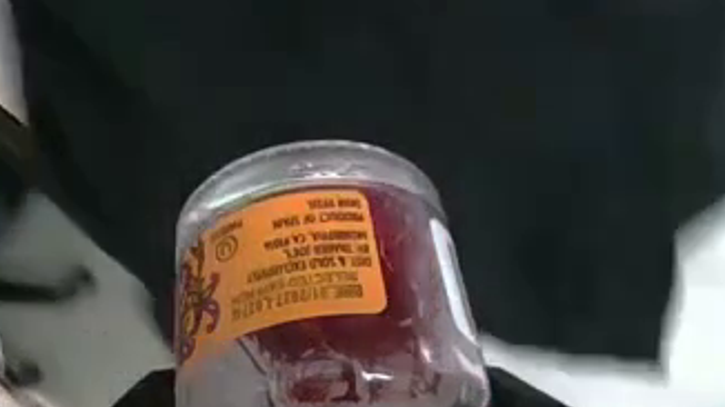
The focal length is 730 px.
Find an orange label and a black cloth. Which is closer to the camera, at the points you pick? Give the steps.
Orange label: at (283, 263), depth: about 8.8 cm
Black cloth: at (470, 21), depth: about 15.2 cm
Depths: 8.8 < 15.2
Answer: orange label
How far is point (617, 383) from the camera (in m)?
0.262
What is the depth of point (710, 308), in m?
0.233
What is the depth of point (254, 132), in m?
0.170
